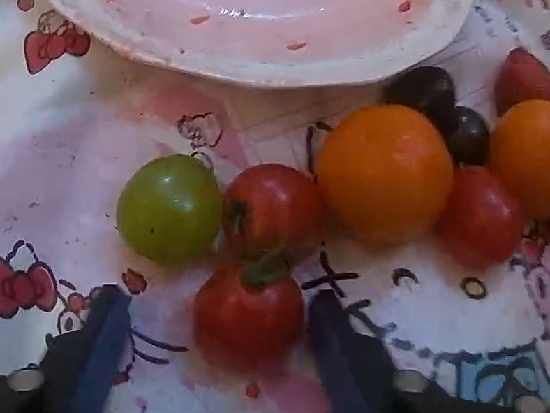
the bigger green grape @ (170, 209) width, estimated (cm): 2.9
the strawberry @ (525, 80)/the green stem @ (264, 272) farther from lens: strawberry
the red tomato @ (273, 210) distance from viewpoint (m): 0.117
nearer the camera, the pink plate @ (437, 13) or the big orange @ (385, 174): big orange
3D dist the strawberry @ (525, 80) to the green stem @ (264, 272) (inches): 5.1
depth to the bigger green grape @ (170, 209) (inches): 4.4
